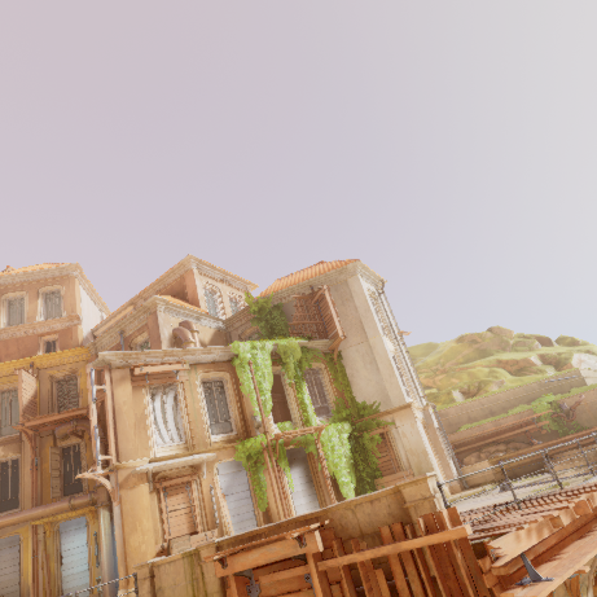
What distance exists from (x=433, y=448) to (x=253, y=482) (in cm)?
984

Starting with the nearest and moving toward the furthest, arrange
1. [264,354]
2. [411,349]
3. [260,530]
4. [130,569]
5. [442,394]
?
[260,530] < [130,569] < [264,354] < [442,394] < [411,349]

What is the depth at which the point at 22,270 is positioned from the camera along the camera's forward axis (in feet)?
95.7

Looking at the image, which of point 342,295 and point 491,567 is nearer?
point 491,567

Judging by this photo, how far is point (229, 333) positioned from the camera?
2535 centimetres

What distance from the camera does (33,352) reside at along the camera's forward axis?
26134 millimetres

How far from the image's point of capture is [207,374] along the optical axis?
61.6 ft

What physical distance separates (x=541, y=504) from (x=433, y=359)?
3163cm

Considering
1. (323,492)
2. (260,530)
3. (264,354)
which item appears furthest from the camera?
(264,354)

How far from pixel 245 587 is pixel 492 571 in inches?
195

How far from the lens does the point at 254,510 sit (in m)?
16.3

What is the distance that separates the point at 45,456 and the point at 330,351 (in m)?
15.8

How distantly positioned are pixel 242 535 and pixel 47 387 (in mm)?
19041

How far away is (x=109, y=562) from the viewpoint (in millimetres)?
17904

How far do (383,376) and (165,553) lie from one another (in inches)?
488

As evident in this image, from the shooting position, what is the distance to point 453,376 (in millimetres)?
34047

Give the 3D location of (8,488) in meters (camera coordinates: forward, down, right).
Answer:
(20.58, 9.75, -14.72)

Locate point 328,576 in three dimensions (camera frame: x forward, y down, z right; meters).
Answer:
(7.12, 5.12, 0.55)

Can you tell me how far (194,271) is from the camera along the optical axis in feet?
84.2

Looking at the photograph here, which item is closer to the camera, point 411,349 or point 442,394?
point 442,394

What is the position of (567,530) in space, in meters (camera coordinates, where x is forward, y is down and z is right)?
(6.80, 4.08, 4.74)

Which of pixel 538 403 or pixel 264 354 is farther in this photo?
pixel 538 403

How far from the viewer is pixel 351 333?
2233cm
